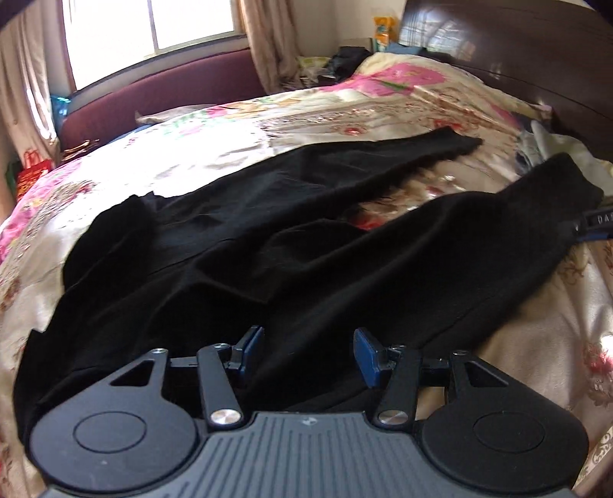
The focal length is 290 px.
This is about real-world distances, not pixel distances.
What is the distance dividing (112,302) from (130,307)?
0.031 m

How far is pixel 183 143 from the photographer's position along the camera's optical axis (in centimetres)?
65.9

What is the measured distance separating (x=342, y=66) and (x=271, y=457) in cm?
167.1

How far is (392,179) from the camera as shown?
37.8 cm

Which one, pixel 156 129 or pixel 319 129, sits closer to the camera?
pixel 319 129

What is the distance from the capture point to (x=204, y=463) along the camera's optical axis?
0.045 metres

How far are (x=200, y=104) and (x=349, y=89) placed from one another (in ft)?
4.243

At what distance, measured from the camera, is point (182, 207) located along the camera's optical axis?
367mm

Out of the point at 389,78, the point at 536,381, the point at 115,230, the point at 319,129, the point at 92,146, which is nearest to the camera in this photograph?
the point at 536,381

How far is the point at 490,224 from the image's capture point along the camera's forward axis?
26.1 centimetres

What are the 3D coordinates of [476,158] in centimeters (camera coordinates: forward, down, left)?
(46.8, -21.3, -33.2)

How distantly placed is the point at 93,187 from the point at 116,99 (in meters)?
1.597

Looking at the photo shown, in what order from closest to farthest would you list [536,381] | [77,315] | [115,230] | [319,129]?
[536,381]
[77,315]
[115,230]
[319,129]

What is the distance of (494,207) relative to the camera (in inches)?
10.92

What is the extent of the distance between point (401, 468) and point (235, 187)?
1.308 ft

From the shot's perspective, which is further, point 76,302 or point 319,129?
point 319,129

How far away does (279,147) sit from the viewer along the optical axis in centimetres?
52.6

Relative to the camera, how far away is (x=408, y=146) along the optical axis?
487 millimetres

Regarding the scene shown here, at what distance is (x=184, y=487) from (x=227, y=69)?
2207 millimetres

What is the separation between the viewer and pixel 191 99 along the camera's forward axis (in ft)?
5.361

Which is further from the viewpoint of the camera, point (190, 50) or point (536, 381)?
point (190, 50)

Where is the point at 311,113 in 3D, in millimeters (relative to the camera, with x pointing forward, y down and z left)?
(713, -423, -7)

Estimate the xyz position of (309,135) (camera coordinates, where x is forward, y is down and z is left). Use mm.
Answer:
(579, -287, -1)
